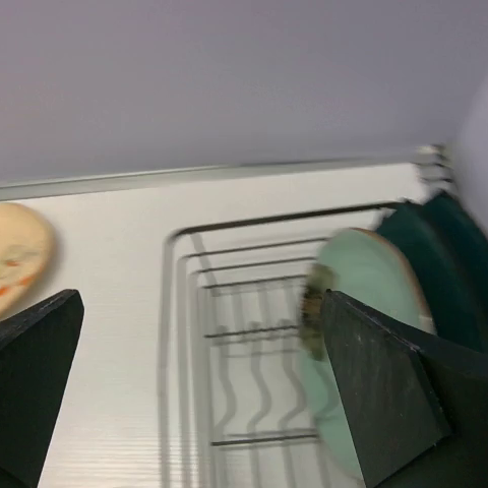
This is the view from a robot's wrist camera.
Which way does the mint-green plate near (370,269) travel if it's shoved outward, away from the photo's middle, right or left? Right
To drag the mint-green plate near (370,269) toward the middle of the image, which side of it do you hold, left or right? Left
